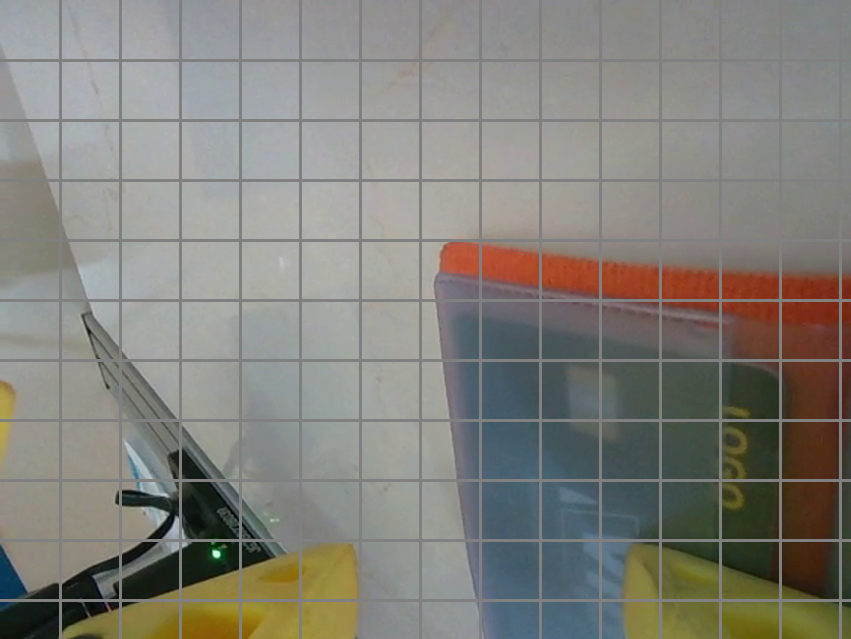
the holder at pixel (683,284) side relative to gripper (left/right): Right.
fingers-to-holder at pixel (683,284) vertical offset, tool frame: Up: 4.6 cm.
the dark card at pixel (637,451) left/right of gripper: Right.
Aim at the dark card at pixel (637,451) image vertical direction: Up.
